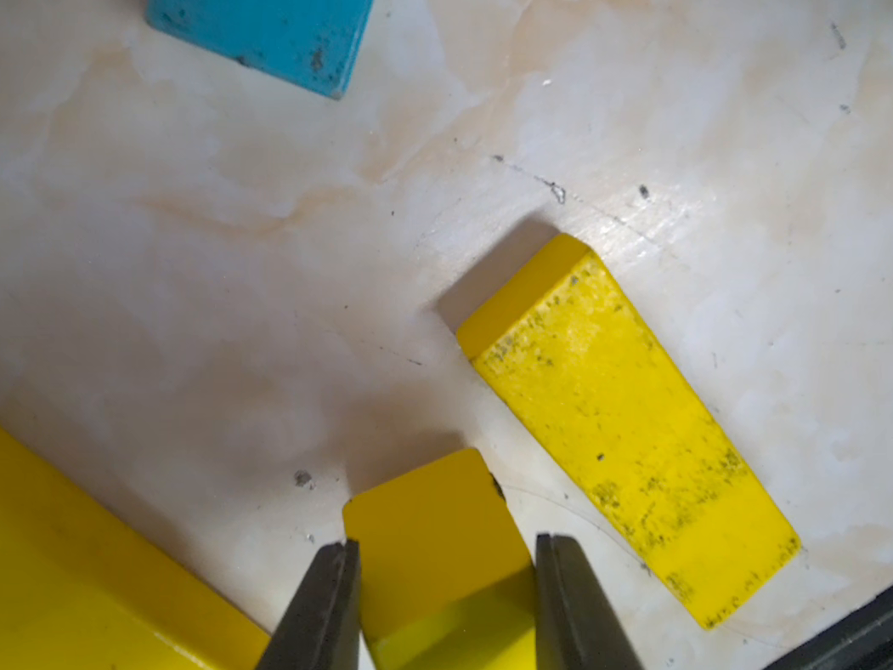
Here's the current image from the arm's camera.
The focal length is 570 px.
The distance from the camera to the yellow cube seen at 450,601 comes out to 9 centimetres.
